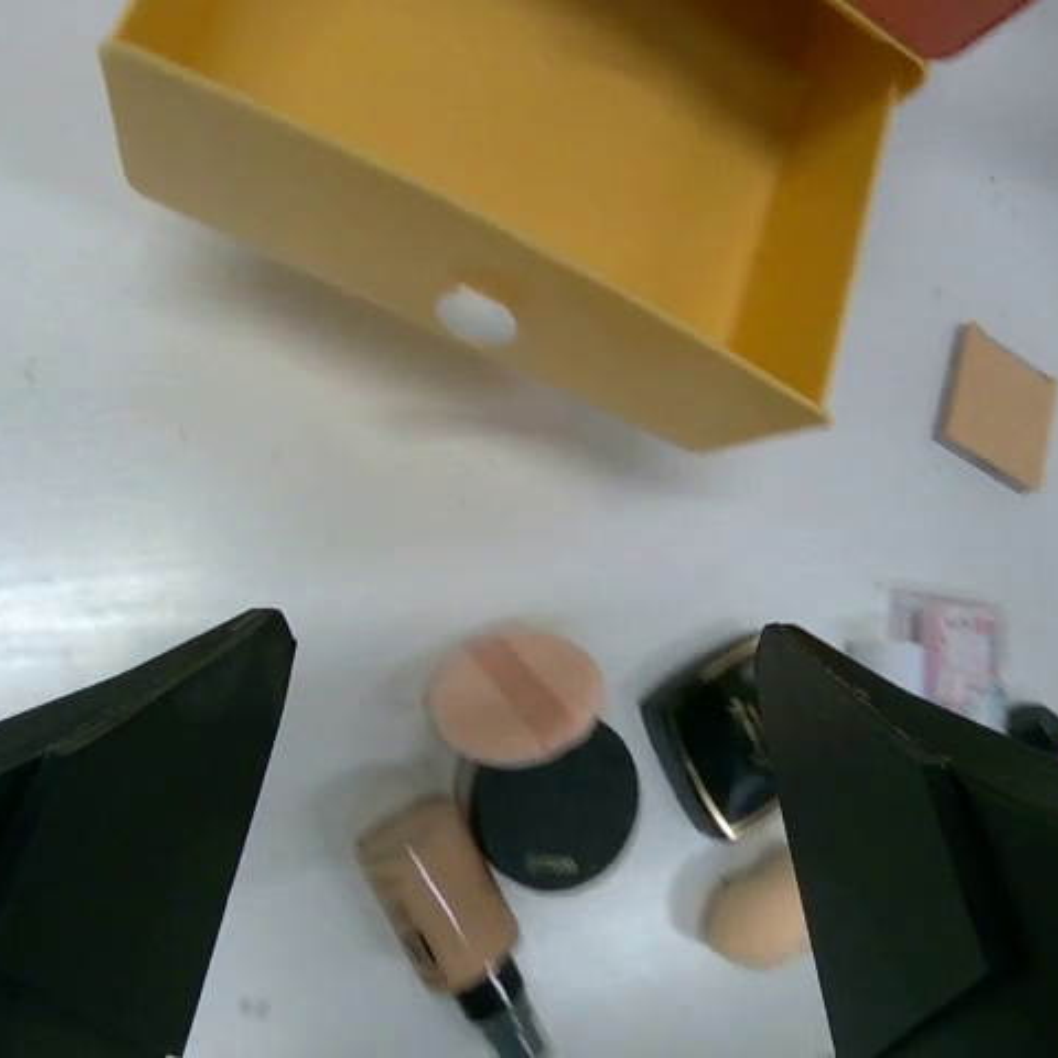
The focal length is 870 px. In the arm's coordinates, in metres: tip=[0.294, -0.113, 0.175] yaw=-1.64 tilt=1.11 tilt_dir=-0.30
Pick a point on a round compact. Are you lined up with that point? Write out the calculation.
Round compact: at (549, 825)
Spot straight below the gripper: (332, 662)
Error right in the picture: about 0.071 m
Error up in the picture: about -0.054 m
Picture right, in the arm's axes = (cos(yaw), sin(yaw)) = (cos(-1.64), sin(-1.64)) = (-0.069, -0.998)
Picture up, in the arm's axes = (-sin(yaw), cos(yaw)) = (0.998, -0.069)
Move = error right * picture right + error up * picture up = 0.071 * (-0.069, -0.998) + (-0.054) * (0.998, -0.069) = (-0.059, -0.067) m
Goal = tip + move = (0.294, -0.113) + (-0.059, -0.067) = (0.235, -0.180) m
Distance to move = sqrt((-0.059)^2 + (-0.067)^2) = 0.089 m
Lined up (within 0.02 m)? 0.089 >= 0.02, so no
